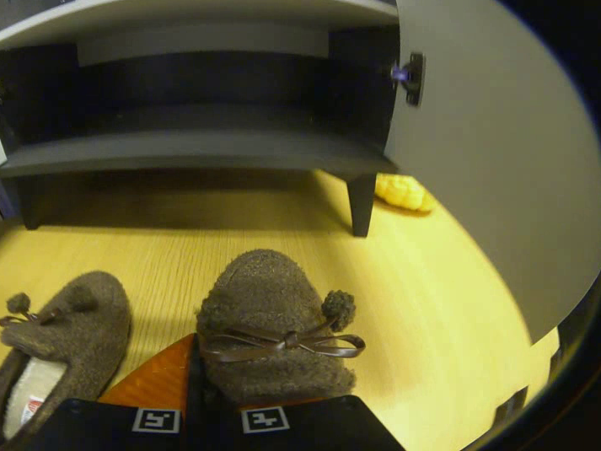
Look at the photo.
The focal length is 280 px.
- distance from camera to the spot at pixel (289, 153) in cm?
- 24.9 cm.
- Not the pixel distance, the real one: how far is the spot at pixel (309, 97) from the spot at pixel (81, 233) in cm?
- 49.5 cm.
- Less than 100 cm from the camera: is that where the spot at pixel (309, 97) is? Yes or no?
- Yes.
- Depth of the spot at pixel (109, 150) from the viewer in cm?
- 21.0 cm.
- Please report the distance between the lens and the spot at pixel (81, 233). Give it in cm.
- 26.4 cm.
